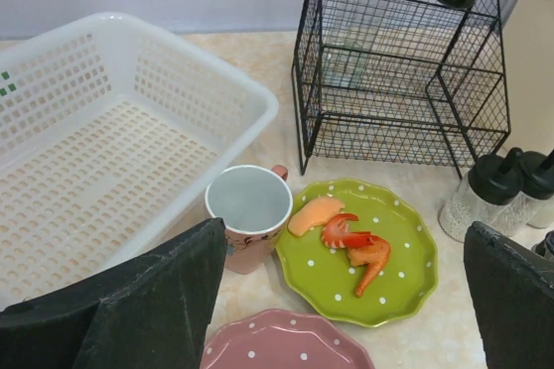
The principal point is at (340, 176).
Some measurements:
Compute the offset of the bottle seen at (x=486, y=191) from the fingertips (where they meet when closed) in the camera frame, x right, y down, z forward, in centimetres. -> [17.0, -0.2, 34.8]
How far is the mug from the fingertips along the camera's axes (x right, y down, z forward)? Express x, y, z in centimetres as the signed offset from the fingertips to it. -> [-9.7, 0.1, 30.0]
